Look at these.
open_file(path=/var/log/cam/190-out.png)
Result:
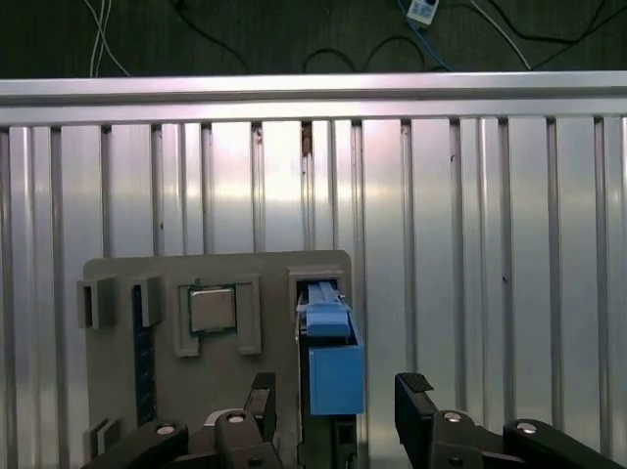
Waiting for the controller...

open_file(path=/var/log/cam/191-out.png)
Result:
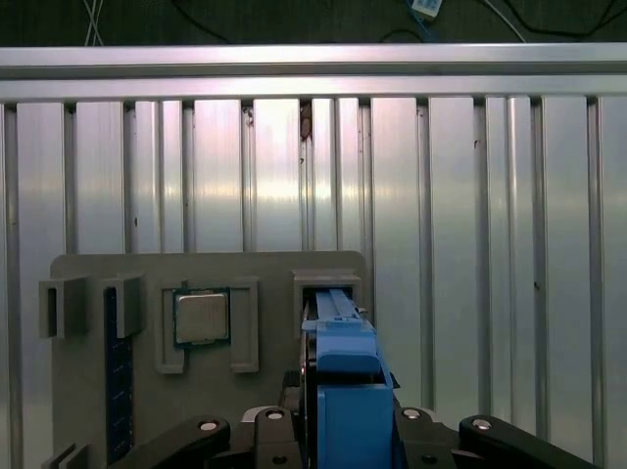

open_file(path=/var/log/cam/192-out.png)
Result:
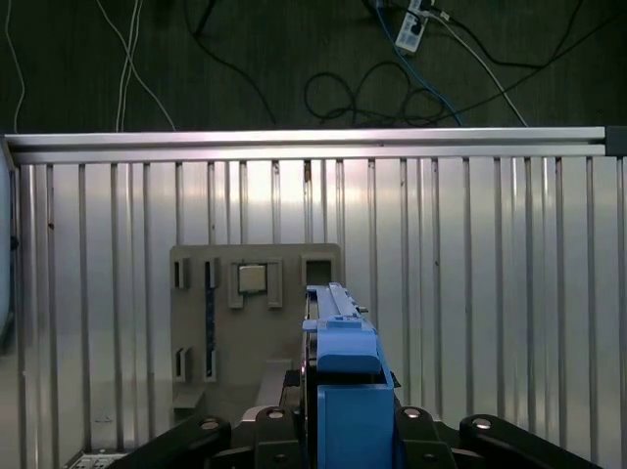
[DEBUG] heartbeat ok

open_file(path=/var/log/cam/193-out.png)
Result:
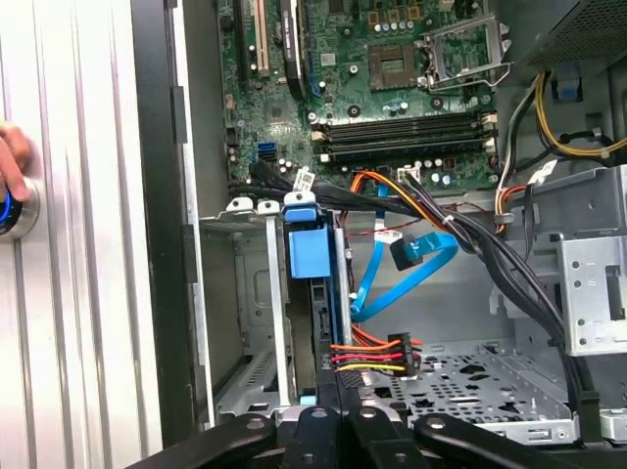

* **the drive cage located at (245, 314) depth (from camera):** 37.3 centimeters
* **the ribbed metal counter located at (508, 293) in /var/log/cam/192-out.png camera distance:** 49.0 centimeters
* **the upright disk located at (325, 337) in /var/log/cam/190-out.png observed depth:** 15.2 centimeters
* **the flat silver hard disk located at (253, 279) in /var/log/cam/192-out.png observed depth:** 46.7 centimeters
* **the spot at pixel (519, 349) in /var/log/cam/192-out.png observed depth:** 49.0 centimeters
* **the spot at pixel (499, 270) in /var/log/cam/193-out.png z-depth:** 24.9 centimeters
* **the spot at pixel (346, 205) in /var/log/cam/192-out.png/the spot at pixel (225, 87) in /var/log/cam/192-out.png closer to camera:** The spot at pixel (346, 205) in /var/log/cam/192-out.png
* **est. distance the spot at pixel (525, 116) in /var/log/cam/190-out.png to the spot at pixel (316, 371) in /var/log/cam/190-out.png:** 28.4 centimeters
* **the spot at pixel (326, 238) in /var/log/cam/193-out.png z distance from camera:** 21.5 centimeters
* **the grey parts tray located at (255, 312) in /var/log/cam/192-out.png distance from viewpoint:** 47.4 centimeters
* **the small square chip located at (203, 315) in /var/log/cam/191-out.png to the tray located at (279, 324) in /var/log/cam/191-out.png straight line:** 4.9 centimeters
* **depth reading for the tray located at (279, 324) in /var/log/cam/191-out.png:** 25.4 centimeters
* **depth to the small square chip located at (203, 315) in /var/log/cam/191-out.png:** 24.6 centimeters
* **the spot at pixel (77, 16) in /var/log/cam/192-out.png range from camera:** 131.9 centimeters
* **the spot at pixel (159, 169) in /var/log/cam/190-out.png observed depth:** 31.2 centimeters
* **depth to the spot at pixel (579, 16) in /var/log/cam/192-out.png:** 135.2 centimeters
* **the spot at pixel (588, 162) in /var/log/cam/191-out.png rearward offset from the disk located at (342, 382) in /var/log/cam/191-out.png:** 15.5 centimeters
